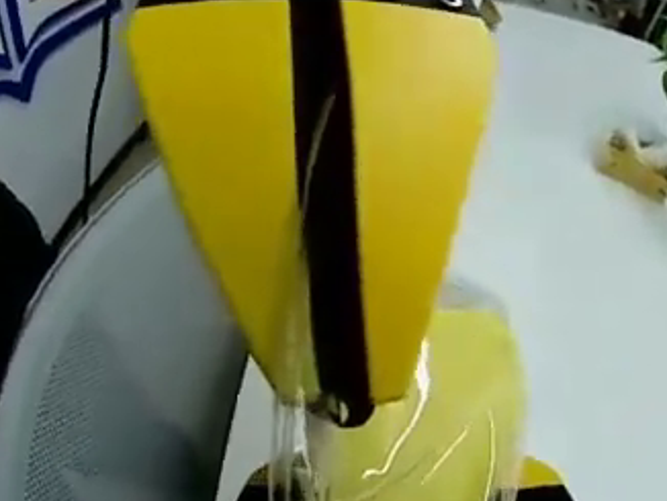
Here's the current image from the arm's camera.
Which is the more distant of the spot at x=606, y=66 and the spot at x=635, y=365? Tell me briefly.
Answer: I think the spot at x=606, y=66.
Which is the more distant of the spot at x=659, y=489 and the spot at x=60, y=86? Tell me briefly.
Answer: I think the spot at x=60, y=86.
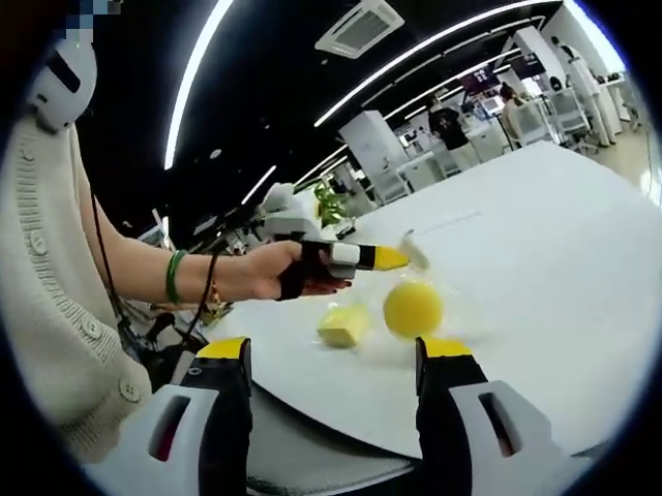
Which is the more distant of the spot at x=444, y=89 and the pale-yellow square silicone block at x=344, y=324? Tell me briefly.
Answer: I think the spot at x=444, y=89.
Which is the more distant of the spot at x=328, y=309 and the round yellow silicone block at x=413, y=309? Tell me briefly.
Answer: I think the spot at x=328, y=309.
